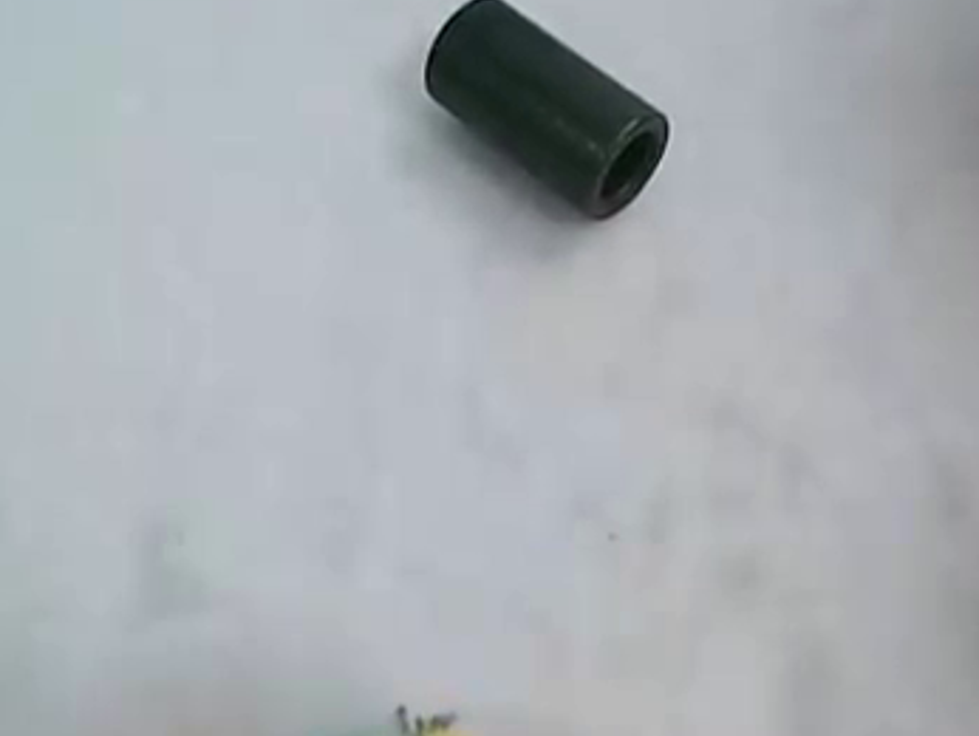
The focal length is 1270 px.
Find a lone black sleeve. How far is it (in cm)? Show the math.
Position in the image: (547, 106)
Edge pixels: (438, 30), (647, 182)
Apparent size = sqrt((647 - 438)**2 + (182 - 30)**2) = 258 px
Physical size ~ 4.0 cm
Distance from the camera = focal length * physical size / apparent size = 1270 * 4.0 / 258 = 19.7 cm
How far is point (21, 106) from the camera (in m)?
0.217
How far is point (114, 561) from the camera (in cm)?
18.4
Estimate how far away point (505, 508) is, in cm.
18.2
